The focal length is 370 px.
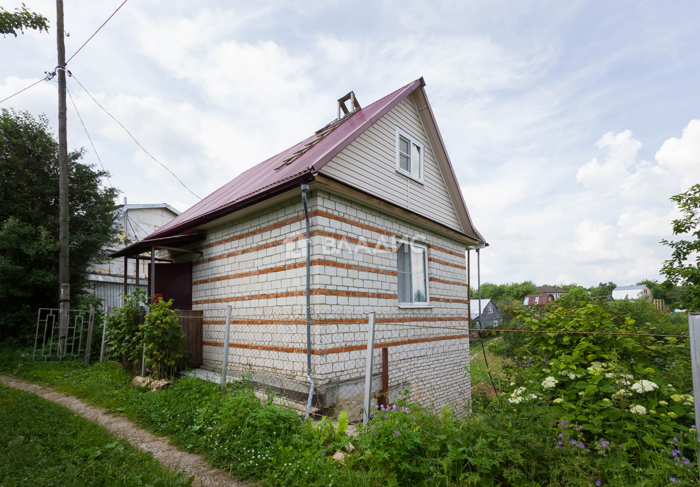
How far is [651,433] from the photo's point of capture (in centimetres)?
299

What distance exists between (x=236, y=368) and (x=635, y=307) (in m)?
7.66

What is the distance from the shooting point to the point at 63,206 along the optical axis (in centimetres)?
998

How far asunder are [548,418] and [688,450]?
3.20 ft

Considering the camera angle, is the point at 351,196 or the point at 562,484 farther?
the point at 351,196

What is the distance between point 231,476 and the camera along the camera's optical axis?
3.83 m

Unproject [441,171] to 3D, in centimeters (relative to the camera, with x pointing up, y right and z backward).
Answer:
(192, 242, -979)

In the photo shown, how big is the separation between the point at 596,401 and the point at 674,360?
125 cm

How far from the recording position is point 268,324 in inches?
250

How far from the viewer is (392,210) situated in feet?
23.0

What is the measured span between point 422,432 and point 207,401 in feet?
10.9

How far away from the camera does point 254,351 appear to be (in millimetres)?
6594

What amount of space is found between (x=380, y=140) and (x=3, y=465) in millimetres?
7155

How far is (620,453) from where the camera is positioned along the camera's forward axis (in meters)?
2.77

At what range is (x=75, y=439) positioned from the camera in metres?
4.33

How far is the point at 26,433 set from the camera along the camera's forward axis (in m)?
4.41

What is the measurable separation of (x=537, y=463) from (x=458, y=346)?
640 cm

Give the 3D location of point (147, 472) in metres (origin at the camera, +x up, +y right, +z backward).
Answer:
(-2.25, -1.99, -3.63)

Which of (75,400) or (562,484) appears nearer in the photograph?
(562,484)

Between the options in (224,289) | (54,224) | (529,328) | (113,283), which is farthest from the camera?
(113,283)

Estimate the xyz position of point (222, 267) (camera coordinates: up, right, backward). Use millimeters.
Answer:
(-491, -2580, -7480)

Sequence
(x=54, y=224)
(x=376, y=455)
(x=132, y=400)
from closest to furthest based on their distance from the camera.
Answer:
(x=376, y=455) → (x=132, y=400) → (x=54, y=224)

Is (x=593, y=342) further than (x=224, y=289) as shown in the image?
No
